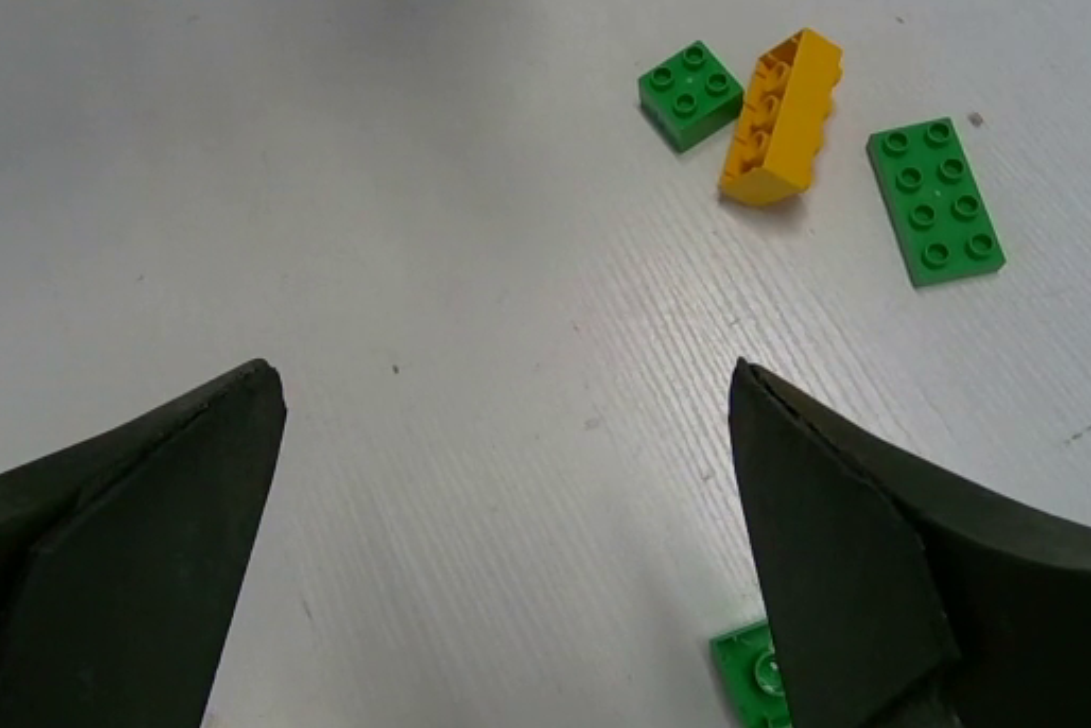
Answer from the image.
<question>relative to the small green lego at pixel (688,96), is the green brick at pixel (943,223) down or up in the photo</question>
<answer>Down.</answer>
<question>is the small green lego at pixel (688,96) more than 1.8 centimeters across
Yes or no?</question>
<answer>Yes.</answer>
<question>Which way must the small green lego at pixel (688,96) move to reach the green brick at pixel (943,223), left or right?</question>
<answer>Right.</answer>
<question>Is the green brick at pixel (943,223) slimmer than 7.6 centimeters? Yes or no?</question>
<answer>Yes.</answer>
